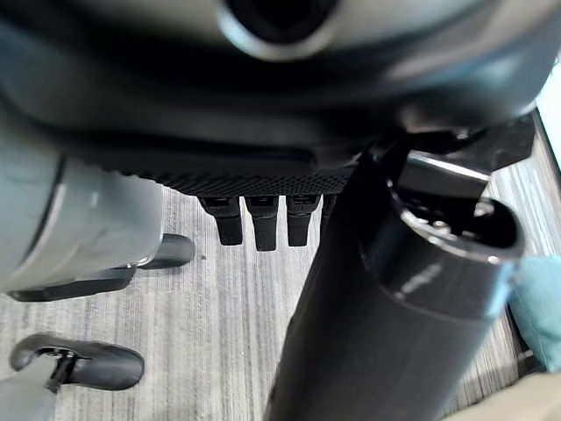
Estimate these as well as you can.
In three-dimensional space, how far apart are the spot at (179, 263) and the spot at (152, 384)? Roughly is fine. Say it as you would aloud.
twenty-three centimetres

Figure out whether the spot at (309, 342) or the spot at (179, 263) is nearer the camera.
the spot at (309, 342)

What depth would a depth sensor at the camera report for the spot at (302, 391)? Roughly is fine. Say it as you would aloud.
seven centimetres

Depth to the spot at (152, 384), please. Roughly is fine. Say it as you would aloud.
fifty-one centimetres

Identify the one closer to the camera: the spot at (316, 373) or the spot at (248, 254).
the spot at (316, 373)

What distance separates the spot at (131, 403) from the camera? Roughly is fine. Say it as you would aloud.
forty-nine centimetres

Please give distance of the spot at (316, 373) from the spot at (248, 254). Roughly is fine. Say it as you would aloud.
fifty-six centimetres

